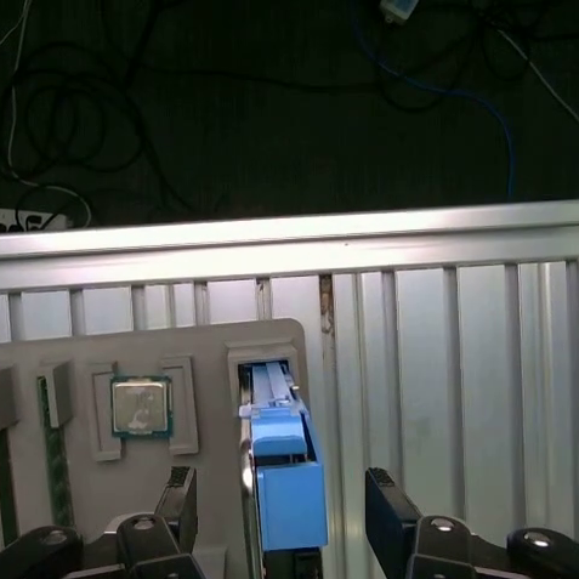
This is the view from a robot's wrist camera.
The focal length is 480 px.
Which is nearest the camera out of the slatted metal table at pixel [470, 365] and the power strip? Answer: the slatted metal table
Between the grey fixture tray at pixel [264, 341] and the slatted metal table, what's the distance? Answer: 5.3 inches
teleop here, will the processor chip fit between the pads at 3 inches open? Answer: yes
